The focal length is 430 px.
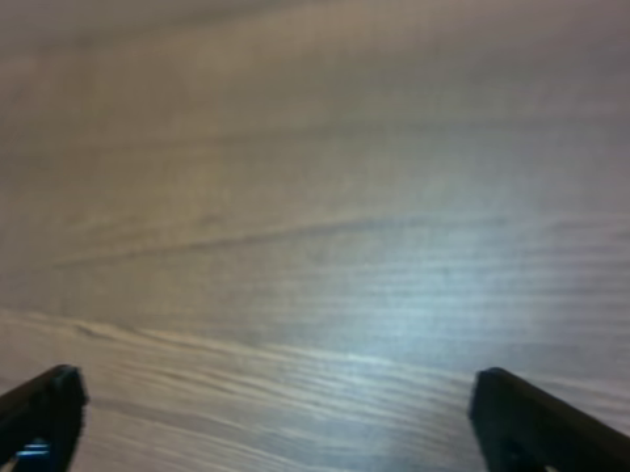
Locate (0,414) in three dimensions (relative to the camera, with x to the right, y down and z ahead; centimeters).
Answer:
(-5.1, 2.9, 6.5)

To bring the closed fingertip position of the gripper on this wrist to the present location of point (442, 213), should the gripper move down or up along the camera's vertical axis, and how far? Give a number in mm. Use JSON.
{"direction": "up", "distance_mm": 54}

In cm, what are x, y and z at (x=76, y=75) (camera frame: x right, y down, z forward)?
(-32.4, -21.9, 54.8)

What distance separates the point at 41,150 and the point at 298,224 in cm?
38.1

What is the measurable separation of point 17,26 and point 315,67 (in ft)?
1.438

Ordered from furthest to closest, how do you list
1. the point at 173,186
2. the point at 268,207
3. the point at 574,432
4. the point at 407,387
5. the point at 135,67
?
the point at 135,67 > the point at 173,186 > the point at 268,207 > the point at 407,387 > the point at 574,432

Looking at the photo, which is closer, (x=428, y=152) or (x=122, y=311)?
(x=428, y=152)

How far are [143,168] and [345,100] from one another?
0.239 m

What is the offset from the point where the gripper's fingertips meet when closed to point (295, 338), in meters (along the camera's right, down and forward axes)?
(-0.009, 0.057, 0.283)

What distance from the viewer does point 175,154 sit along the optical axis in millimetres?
466

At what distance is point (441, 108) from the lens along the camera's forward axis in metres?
0.397

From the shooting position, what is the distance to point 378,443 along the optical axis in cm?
33.9

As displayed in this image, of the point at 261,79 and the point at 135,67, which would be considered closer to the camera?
the point at 261,79

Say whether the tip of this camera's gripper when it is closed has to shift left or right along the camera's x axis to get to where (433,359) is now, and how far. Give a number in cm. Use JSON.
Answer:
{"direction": "right", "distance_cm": 10.2}

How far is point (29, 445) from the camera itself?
73 mm

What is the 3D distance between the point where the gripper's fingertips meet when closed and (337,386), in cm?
28.0

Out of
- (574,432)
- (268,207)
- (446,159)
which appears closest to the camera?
(574,432)

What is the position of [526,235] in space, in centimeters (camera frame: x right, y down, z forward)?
(16.6, -0.1, 35.1)

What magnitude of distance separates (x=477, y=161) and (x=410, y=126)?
0.068 meters

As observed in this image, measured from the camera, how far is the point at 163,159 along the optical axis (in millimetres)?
470

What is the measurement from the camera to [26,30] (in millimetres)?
552

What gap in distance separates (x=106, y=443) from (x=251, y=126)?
1.155 ft

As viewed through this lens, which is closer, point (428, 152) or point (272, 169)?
point (428, 152)

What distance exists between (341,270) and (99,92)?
1.312 feet

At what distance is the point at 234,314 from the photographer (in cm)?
39.9

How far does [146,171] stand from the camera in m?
0.472

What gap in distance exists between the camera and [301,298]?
0.386 m
